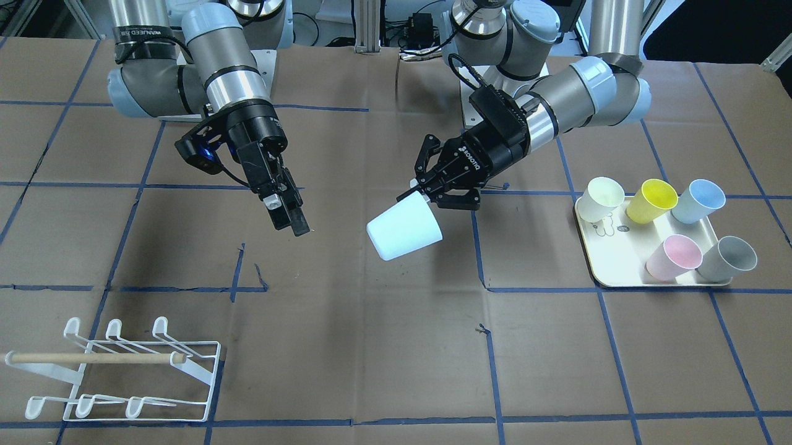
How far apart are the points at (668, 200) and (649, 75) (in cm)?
49.4
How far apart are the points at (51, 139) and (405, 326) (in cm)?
92.5
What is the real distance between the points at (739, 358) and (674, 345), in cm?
12.3
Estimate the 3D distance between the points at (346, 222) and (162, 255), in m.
0.376
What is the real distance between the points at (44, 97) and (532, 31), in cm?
116.9
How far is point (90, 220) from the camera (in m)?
0.902
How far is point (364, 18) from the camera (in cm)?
110.5
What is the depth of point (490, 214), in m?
0.951
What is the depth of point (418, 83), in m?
1.127
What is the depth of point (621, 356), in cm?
81.1
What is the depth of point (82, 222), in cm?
90.0
